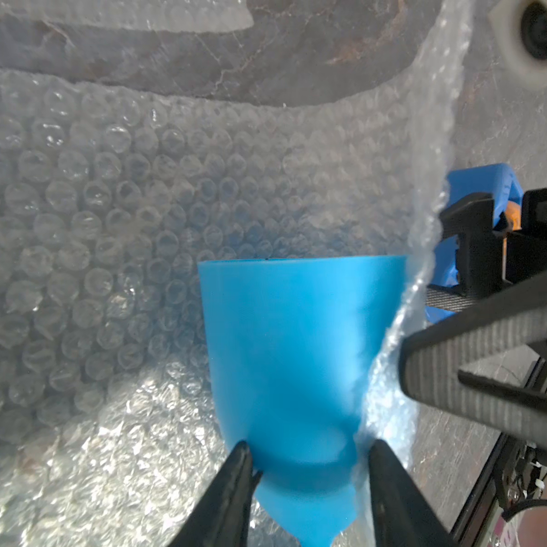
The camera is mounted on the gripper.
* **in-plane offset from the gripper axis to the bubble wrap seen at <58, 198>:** Left 8.7 centimetres / up 6.3 centimetres.
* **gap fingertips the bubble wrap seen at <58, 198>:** 11.6 centimetres.
